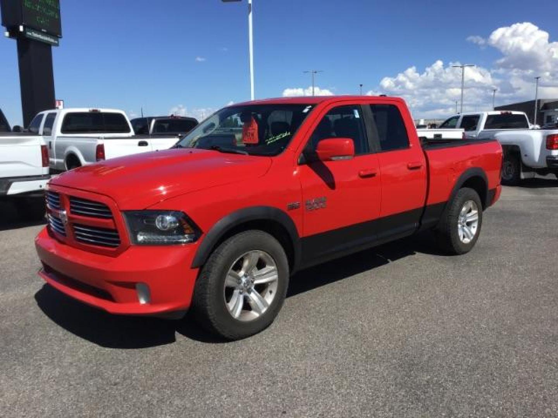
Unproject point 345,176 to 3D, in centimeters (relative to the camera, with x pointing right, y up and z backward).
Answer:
(59, 29, -416)

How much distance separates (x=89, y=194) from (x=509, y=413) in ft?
9.82

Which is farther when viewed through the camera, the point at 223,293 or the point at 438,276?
the point at 438,276

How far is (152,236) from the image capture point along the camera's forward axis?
3.14 m

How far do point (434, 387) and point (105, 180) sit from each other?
2.64 m

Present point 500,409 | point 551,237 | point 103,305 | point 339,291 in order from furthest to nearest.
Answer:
point 551,237, point 339,291, point 103,305, point 500,409

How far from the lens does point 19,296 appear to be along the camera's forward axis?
14.9 ft

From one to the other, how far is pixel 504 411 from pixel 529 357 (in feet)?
2.50

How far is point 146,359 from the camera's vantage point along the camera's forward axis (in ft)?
10.9

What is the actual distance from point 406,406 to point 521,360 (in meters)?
1.05

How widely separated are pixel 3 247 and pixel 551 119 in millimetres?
59354

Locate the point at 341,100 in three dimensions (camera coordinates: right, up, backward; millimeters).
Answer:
(596, 1031, -4480)

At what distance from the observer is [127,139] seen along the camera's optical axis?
8492 millimetres

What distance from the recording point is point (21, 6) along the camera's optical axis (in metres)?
20.7

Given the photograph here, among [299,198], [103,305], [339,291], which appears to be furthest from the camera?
[339,291]

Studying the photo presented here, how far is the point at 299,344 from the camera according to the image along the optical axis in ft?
11.5

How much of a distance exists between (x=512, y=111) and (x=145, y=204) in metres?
15.2

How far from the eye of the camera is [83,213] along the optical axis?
3.41 metres

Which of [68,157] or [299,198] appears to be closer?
[299,198]

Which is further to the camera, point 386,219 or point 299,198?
point 386,219

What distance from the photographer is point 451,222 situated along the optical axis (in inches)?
217

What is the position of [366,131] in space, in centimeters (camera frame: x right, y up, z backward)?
(86, 77, -462)

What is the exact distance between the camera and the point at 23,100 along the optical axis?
22375mm
